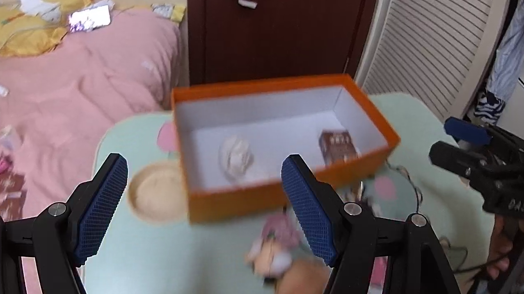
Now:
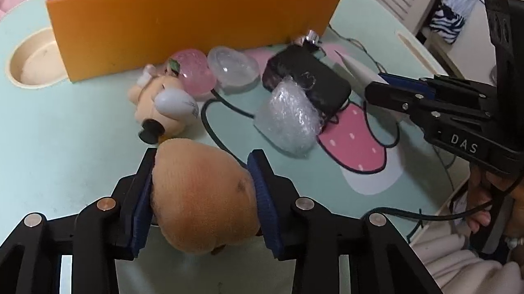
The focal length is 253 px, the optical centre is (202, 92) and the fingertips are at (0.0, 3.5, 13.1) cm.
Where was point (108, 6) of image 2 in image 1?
[235, 197]
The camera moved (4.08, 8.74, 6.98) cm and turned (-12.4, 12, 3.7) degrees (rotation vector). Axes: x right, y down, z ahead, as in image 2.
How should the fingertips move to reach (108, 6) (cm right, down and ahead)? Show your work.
Match in image 1: (235, 197)
Lens distortion: too large to triangulate
Depth by eye ≈ 13.0 cm
Right of the camera ≈ -5.3 cm
Down from the camera ≈ -4.9 cm
From the fingertips = (right, down, depth) − fingertips = (-5.3, -4.9, 13.0) − (0.0, 3.5, 13.1) = (-5.3, -8.4, -0.1) cm
Between the fingers? no
